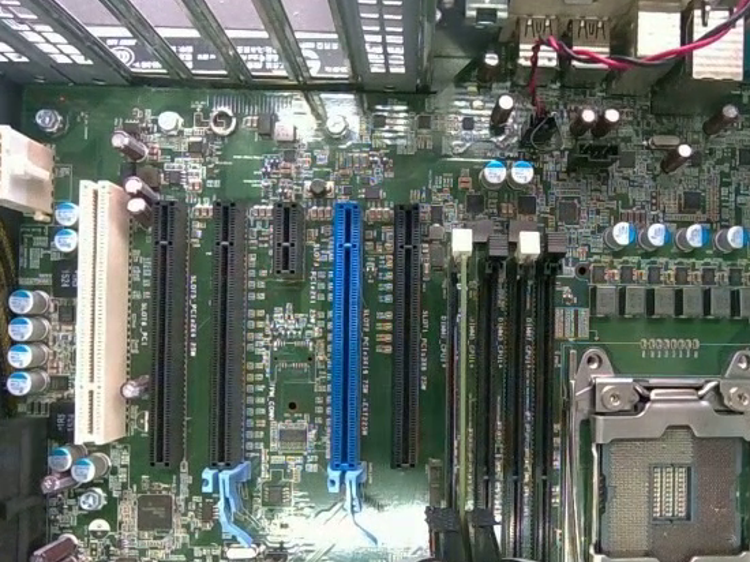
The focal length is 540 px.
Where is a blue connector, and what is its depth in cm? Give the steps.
Position in the image: (347, 469)
Edge pixels: (346, 202), (346, 509)
Size in pixels = 509 − 202 = 307 px
Real size ≈ 10.7 cm
Depth = focal length × real size ÷ size in pixels = 540 × 10.7 ÷ 307 = 18.8 cm
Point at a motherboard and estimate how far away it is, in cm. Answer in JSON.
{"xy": [334, 315], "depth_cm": 18.4}
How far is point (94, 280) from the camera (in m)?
0.176
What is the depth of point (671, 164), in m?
0.192
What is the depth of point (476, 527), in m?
0.128
